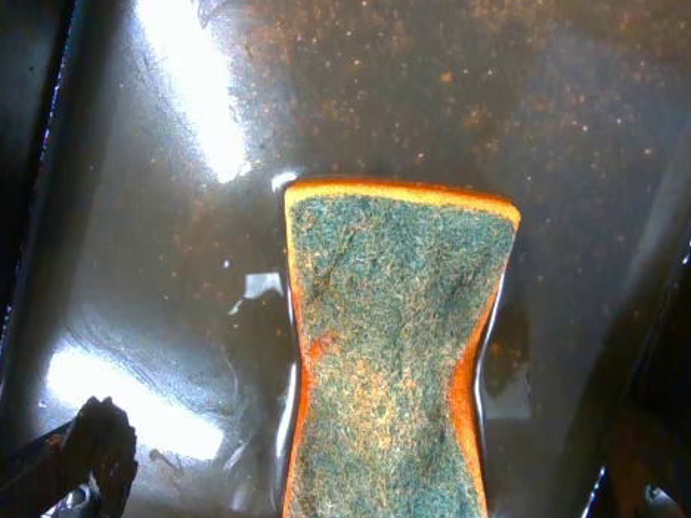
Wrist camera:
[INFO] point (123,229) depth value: 14.4 centimetres.
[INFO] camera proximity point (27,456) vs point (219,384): Point (27,456).
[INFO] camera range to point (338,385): 11.7 centimetres.
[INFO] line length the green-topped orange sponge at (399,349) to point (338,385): 1.8 centimetres.
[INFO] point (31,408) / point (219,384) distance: 6.2 centimetres.
